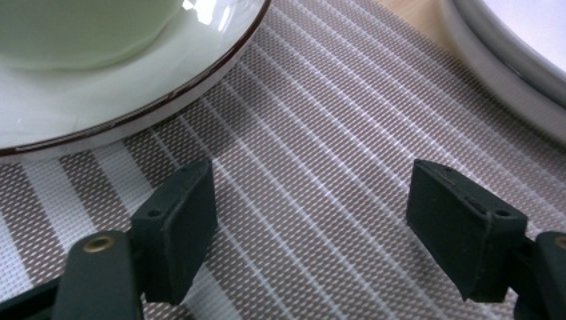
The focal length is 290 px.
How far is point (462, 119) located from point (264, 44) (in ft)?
0.329

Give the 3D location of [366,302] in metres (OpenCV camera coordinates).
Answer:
(0.028, 0.047, 0.096)

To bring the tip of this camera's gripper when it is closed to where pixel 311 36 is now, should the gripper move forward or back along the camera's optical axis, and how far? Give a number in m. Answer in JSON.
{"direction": "forward", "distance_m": 0.036}

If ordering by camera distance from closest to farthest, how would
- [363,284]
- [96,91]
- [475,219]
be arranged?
[475,219], [363,284], [96,91]

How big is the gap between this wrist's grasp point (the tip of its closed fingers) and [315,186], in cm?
0.4

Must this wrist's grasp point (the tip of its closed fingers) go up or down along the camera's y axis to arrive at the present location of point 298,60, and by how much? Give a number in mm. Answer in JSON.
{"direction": "up", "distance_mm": 56}

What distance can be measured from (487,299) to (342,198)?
55mm

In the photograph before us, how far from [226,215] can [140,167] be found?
40mm

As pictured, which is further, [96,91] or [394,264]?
[96,91]

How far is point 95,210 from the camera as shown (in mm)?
106

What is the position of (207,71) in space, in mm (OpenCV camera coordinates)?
(-25, -28, 93)

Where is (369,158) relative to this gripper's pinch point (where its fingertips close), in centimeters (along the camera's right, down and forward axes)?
(2.6, -0.8, 0.6)

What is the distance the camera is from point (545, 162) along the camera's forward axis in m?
0.123

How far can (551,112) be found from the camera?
100mm

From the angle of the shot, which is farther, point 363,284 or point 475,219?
point 363,284

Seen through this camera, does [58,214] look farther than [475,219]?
Yes

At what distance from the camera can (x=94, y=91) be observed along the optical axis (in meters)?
0.123

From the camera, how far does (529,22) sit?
14.3 centimetres

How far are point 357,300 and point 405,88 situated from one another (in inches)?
3.81

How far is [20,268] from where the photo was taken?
3.79 inches

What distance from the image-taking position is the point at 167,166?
0.115 meters

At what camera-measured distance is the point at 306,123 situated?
12.6 cm

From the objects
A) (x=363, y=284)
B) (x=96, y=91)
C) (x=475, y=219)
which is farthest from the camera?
(x=96, y=91)

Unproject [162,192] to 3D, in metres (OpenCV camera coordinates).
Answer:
(-0.030, 0.008, 0.072)

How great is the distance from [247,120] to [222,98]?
0.017 metres

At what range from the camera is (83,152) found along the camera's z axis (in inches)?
4.55
